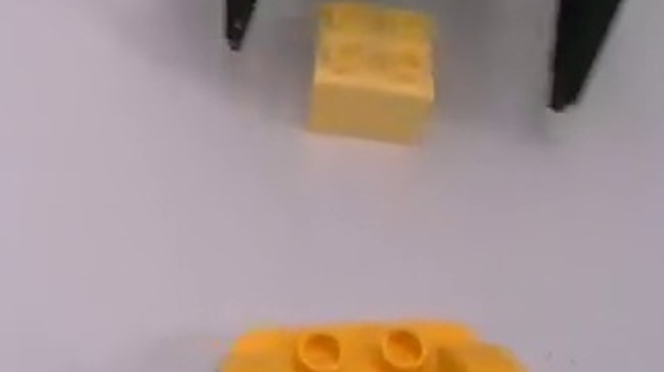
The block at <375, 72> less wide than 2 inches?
Yes.
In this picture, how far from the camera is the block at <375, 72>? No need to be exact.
8 inches.
